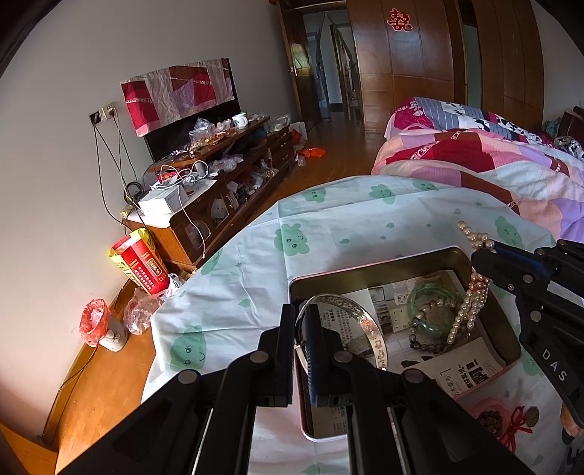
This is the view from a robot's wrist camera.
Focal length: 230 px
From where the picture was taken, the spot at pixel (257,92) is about 79.0 inches away.
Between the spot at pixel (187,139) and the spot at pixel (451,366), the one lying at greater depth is the spot at pixel (187,139).
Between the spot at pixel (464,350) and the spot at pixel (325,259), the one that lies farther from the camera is the spot at pixel (325,259).
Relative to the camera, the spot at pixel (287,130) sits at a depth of 73.7 inches.
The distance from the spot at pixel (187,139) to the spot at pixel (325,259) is 55.4 inches.
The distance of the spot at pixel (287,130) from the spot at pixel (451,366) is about 79.7 inches.
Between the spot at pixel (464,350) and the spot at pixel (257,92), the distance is 98.4 inches.
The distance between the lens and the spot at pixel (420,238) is 11.7 inches.
